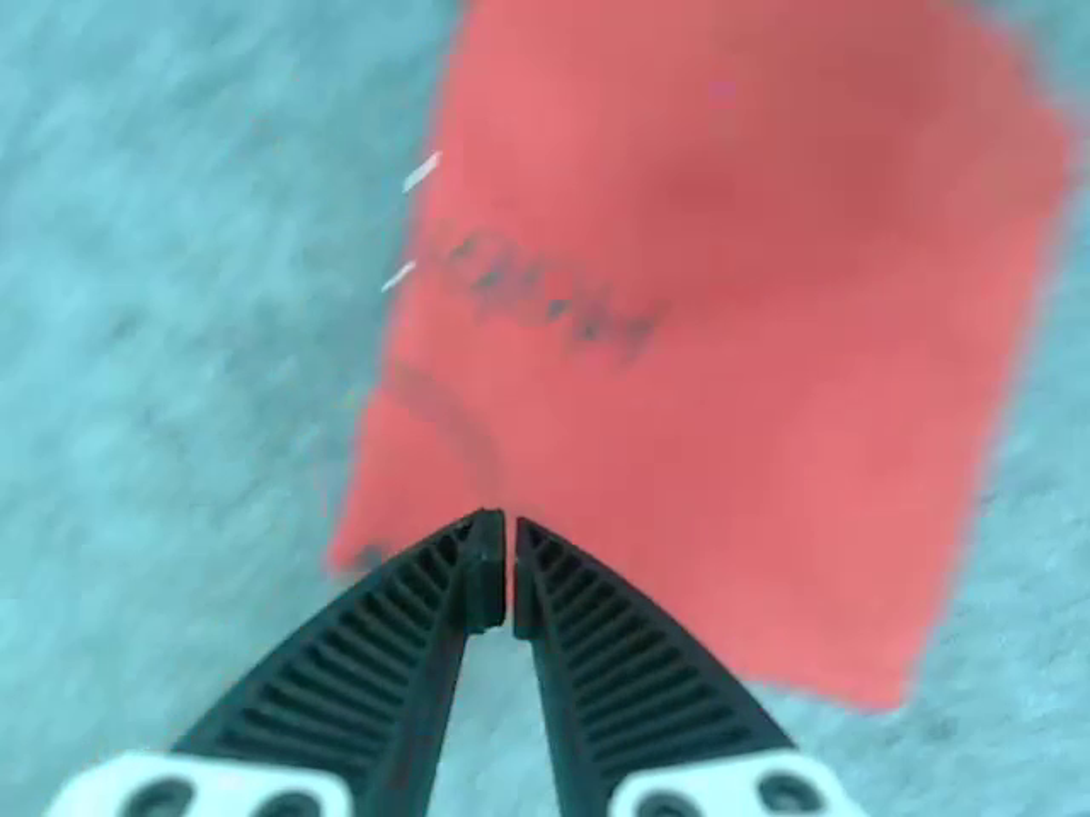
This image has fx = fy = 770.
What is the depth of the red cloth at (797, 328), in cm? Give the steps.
Physical size ~ 19.3 cm
Edges: (413, 232), (1008, 381)
Size in the image = sqrt((1008 - 413)**2 + (381 - 232)**2) = 613 px
Depth = focal length * physical size / size in the image = 770 * 19.3 / 613 = 24.2 cm
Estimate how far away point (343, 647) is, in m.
0.097
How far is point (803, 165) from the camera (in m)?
0.224
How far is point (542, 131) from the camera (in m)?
0.216
